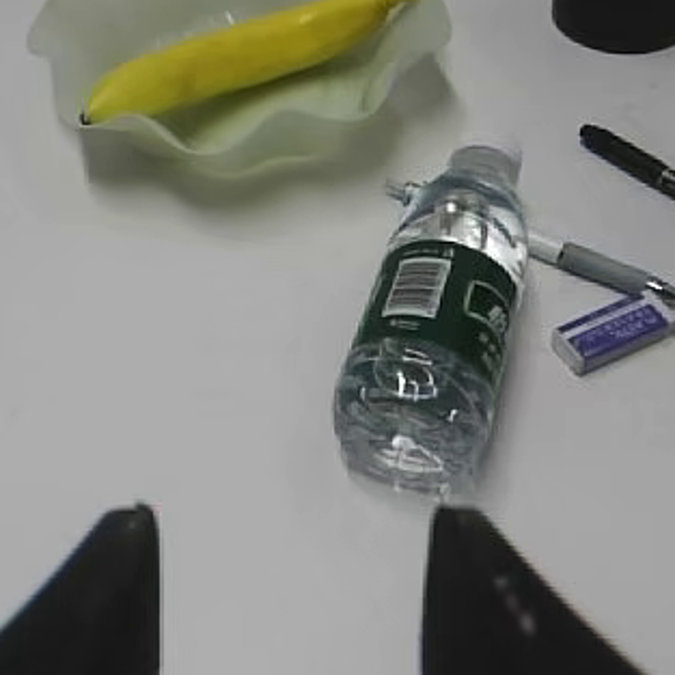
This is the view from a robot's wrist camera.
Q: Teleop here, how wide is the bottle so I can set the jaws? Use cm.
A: 5.7 cm
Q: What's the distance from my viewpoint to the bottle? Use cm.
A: 38.6 cm
